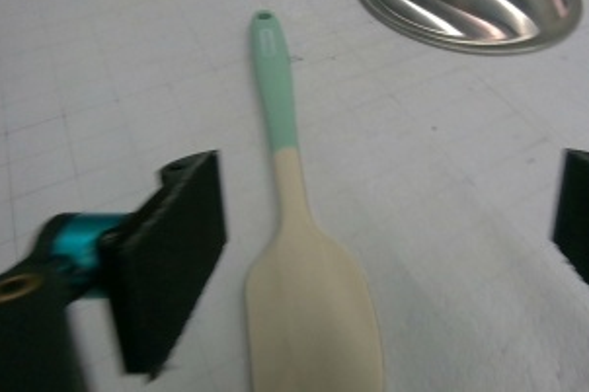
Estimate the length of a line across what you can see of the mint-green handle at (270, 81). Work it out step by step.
Actual size ≈ 1.6 cm
Edges: (258, 83), (291, 78)
Size in the image = sqrt((291 - 258)^2 + (83 - 78)^2) = 33 px
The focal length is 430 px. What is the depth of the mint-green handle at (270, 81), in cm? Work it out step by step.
Depth = focal length * actual size / size in the image = 430 * 1.6 / 33 = 20.8 cm
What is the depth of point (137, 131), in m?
0.192
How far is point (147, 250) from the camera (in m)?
0.068
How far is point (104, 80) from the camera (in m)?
0.213
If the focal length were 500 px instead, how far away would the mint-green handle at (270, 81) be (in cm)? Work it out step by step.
Depth = focal length * actual size / size in the image = 500 * 1.6 / 33 = 24.2 cm
